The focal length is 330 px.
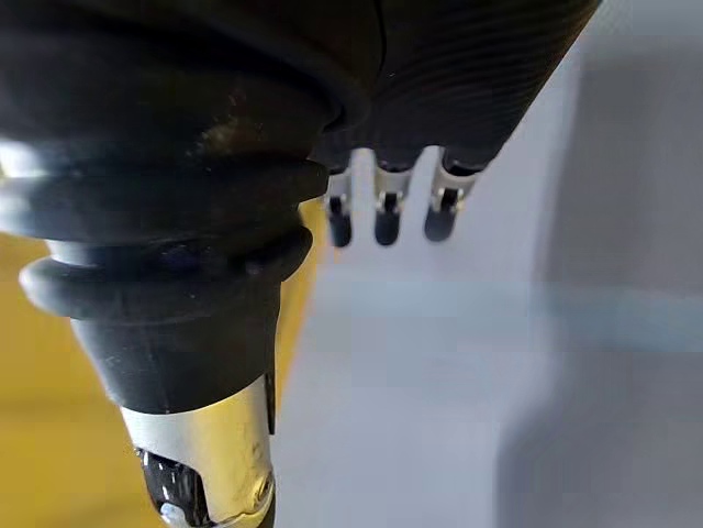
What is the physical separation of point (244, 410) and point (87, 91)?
2.56 inches

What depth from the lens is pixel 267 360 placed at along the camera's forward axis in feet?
0.260

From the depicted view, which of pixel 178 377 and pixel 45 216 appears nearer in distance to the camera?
pixel 45 216

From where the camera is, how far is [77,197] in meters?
0.045

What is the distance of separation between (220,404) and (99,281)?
0.119ft

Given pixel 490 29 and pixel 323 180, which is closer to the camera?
pixel 490 29

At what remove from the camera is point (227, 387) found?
7.4cm

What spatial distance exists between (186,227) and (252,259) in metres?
0.013

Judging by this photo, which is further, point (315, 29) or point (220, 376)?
point (220, 376)

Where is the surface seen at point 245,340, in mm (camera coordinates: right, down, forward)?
(-21, 13, 70)

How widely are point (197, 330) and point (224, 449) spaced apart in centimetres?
3.5

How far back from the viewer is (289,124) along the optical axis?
5.4cm

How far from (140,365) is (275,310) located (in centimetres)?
2.7

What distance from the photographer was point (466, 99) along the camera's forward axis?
0.215 ft

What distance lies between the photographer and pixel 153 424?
71mm

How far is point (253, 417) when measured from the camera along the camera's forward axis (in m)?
0.081

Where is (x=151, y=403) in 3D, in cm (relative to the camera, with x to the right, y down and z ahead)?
(-3.9, 2.5, 6.8)

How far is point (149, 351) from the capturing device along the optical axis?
6.1cm

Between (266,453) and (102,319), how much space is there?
2.38 inches

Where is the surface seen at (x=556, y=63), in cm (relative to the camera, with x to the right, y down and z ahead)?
(4.2, -4.3, 6.6)

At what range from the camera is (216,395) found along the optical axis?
7.3 centimetres
